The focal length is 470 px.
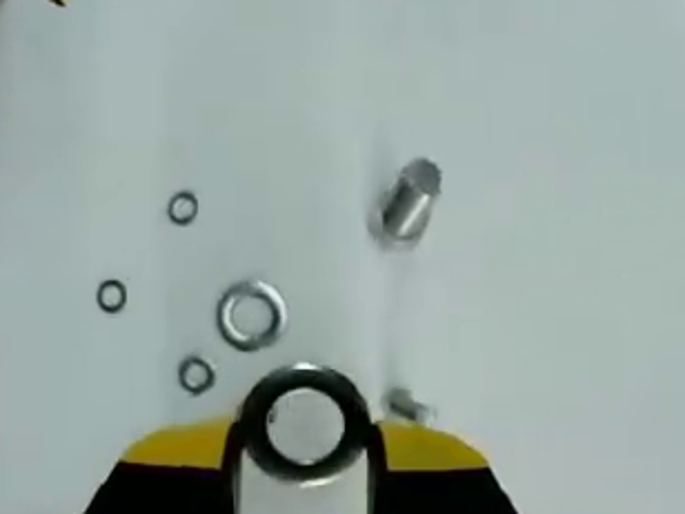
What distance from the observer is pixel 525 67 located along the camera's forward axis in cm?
28.2

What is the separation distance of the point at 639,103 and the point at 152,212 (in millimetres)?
338

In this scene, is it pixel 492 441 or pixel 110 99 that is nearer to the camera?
pixel 492 441

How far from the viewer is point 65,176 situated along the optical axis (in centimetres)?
24.3

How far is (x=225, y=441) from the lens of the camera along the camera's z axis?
9.2 centimetres

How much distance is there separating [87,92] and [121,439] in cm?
21.2

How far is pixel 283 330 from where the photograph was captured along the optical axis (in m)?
0.234

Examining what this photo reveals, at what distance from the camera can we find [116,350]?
22.5cm

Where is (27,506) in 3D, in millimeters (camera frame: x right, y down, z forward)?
(-174, 150, 200)

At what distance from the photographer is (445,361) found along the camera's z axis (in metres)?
0.237

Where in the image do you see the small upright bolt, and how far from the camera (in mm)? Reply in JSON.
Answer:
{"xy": [405, 403], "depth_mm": 207}

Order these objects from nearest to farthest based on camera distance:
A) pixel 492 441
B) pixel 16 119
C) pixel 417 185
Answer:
pixel 417 185, pixel 492 441, pixel 16 119

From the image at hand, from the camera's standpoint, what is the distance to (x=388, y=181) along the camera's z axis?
25.6 cm

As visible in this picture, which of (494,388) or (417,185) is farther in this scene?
(494,388)

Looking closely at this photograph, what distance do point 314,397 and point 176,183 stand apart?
13.6cm

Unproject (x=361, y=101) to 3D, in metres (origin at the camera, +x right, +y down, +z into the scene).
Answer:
(0.012, -0.090, 0.266)

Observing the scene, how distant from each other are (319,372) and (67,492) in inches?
7.30

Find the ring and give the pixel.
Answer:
[305, 423]

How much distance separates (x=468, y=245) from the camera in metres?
0.251
